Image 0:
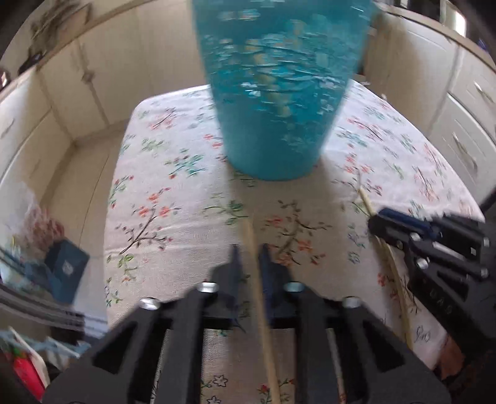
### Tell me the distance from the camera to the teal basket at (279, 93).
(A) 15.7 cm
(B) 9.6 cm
(B) 9.6 cm

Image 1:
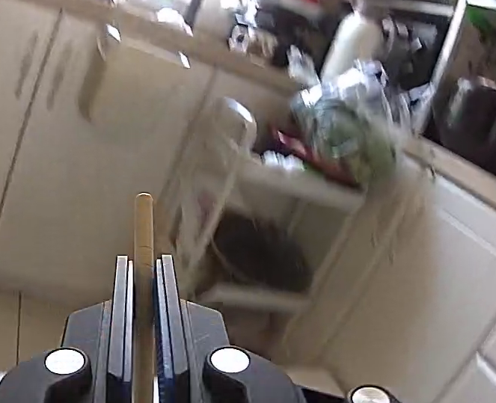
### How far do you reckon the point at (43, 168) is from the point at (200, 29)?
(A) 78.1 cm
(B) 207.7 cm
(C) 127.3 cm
(A) 78.1 cm

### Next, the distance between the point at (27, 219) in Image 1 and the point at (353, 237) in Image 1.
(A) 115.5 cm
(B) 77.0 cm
(B) 77.0 cm

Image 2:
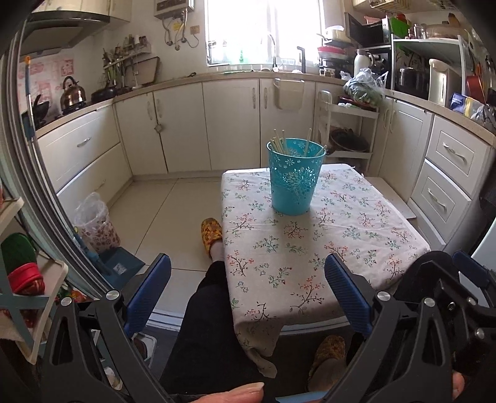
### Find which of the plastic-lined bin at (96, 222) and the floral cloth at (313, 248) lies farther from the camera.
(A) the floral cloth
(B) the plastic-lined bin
(B) the plastic-lined bin

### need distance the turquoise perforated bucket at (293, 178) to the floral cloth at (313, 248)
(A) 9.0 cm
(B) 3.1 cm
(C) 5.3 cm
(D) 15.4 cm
(D) 15.4 cm

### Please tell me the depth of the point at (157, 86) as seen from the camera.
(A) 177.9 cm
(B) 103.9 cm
(B) 103.9 cm

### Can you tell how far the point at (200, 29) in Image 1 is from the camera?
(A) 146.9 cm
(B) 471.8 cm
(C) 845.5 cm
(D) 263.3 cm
(A) 146.9 cm

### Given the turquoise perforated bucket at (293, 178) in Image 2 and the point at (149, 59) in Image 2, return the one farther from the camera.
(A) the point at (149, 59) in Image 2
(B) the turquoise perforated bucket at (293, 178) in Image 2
(A) the point at (149, 59) in Image 2

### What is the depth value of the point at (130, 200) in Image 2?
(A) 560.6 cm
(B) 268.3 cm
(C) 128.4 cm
(C) 128.4 cm

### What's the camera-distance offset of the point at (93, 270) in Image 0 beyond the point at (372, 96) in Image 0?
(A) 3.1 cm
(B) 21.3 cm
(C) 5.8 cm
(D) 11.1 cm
(B) 21.3 cm

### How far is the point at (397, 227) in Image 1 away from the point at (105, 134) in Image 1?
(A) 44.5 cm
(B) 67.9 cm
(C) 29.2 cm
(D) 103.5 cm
(B) 67.9 cm

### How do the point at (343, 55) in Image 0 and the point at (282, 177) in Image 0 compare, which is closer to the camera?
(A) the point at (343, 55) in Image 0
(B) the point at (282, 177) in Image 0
(A) the point at (343, 55) in Image 0

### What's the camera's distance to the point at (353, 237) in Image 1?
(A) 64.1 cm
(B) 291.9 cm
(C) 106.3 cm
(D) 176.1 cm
(C) 106.3 cm

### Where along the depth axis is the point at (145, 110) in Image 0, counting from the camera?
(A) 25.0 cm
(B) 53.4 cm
(A) 25.0 cm

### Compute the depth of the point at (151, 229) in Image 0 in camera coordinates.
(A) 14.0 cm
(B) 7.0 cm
(A) 14.0 cm

